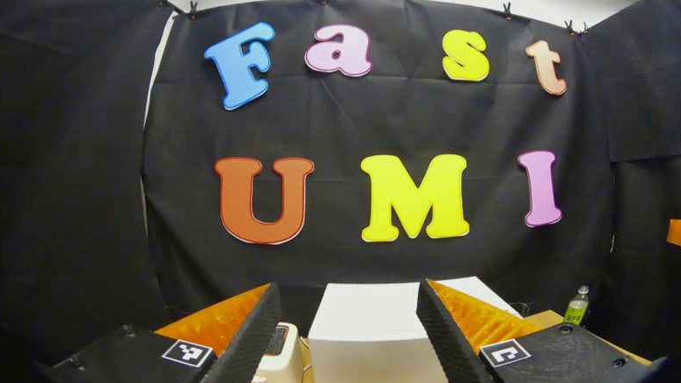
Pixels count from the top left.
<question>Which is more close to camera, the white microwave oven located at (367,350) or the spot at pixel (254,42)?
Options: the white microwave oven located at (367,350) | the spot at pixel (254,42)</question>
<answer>the white microwave oven located at (367,350)</answer>
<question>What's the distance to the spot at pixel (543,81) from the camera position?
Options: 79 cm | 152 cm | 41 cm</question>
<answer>79 cm</answer>
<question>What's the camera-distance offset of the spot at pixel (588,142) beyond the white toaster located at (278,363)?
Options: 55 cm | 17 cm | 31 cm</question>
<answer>31 cm</answer>
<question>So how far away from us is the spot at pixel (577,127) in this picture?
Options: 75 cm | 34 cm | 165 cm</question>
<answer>75 cm</answer>
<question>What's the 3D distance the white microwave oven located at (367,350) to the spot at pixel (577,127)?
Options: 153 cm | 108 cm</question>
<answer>108 cm</answer>
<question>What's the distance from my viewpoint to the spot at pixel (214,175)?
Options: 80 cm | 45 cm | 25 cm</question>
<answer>80 cm</answer>
